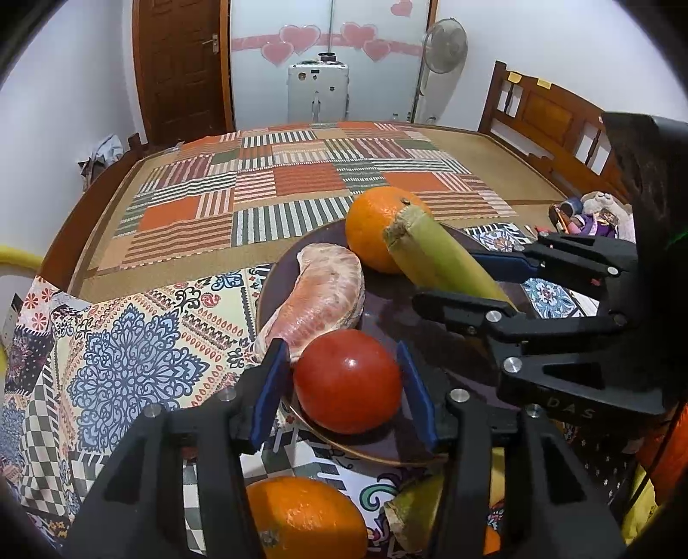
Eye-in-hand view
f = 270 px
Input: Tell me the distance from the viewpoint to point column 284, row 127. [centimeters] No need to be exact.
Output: 98cm
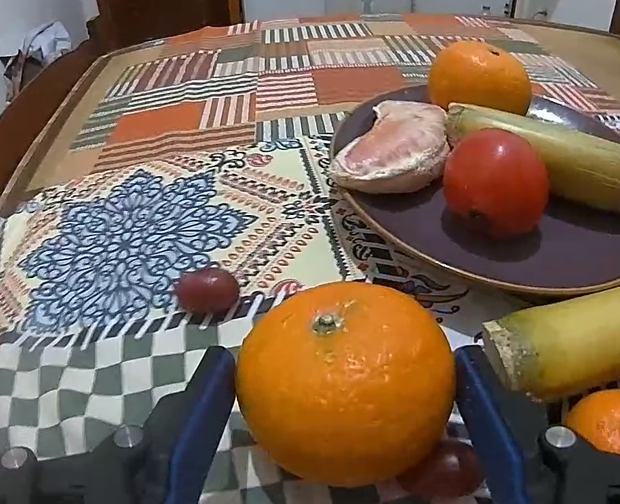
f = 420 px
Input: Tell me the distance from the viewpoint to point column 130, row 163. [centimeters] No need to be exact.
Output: 62cm
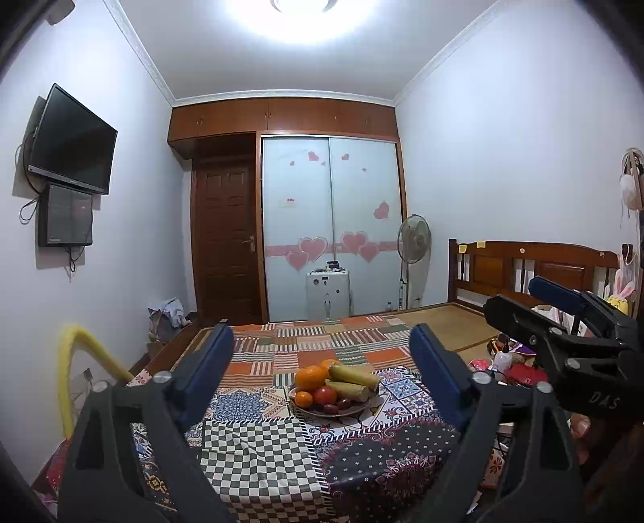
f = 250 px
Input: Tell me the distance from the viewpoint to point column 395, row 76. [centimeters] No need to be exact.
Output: 192cm
